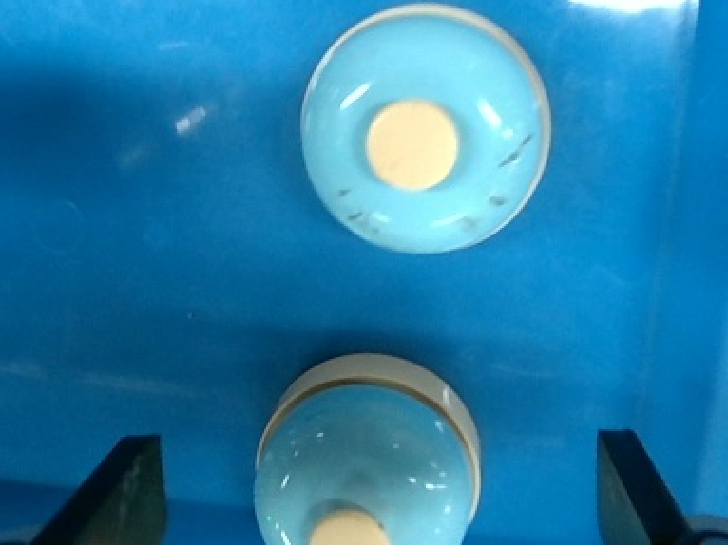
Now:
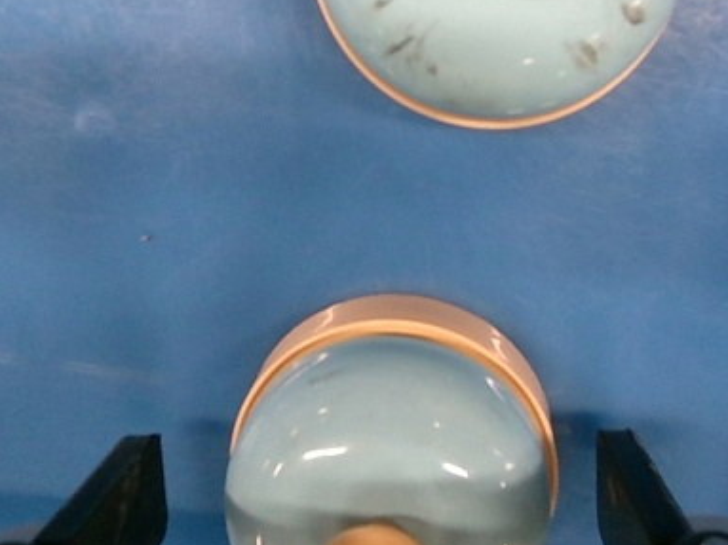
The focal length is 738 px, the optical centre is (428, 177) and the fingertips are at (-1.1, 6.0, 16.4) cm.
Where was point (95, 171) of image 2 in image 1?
[157, 269]
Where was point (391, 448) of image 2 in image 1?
[361, 460]
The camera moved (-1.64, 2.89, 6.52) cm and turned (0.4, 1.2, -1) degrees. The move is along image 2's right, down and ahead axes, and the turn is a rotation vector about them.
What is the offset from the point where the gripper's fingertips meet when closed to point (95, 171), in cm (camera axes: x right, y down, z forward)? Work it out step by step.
In image 1: (157, 269)
Lens distortion: small
Corrected for the turn = (157, 269) rotated by (-0.4, -1.2, 1) degrees = (137, 270)
Shift in y = 270 - 171 = 99 px
Pixels from centre = 270 - 177 = 93 px
Depth = (focal length × move down - pixels from centre × move ahead) / shift = (738 × 2.89 - 93 × 6.52) / 99 = (2132.82 - 606.36) / 99 = 1526.46 / 99 = 15.4 cm
Right of the camera = (x - centre x) × depth / focal length = (95 - 428) × 15.4 / 738 = -6.9 cm
Down from the camera = (y - centre y) × depth / focal length = (171 - 177) × 15.4 / 738 = -0.1 cm
From the fingertips = (right, down, depth) - fingertips = (-6.9, -0.1, 15.4) - (-1.1, 6.0, 16.4) = (-5.8, -6.1, -1.0) cm
Is that point where the fingertips would close? no
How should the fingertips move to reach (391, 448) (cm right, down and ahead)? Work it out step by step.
In image 1: (361, 460)
Lens distortion: small
Corrected for the turn = (361, 460) rotated by (-0.4, -1.2, 1) degrees = (340, 465)
Shift in x = 340 - 391 = -51 px
Pixels from centre = 340 - 428 = -88 px
Depth = (focal length × move right - pixels from centre × move ahead) / shift = (738 × (-1.64) - (-88) × 6.52) / (-51) = (-1210.32 - (-573.76)) / (-51) = -636.56 / (-51) = 12.5 cm
Right of the camera = (x - centre x) × depth / focal length = (391 - 428) × 12.5 / 738 = -0.6 cm
Down from the camera = (y - centre y) × depth / focal length = (448 - 177) × 12.5 / 738 = 4.6 cm
From the fingertips = (right, down, depth) - fingertips = (-0.6, 4.6, 12.5) - (-1.1, 6.0, 16.4) = (0.5, -1.4, -3.9) cm
Is that point where the fingertips would close? maybe
